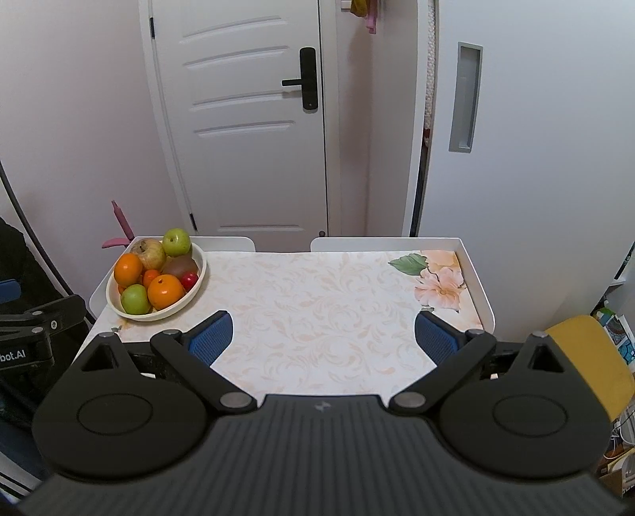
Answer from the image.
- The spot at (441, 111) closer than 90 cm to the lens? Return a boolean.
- True
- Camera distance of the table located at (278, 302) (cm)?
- 45.0 cm
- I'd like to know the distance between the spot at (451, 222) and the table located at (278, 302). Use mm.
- 380 mm
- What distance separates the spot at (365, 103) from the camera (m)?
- 1.152 m
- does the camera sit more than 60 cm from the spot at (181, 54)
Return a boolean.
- True
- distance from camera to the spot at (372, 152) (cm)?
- 111.7 cm
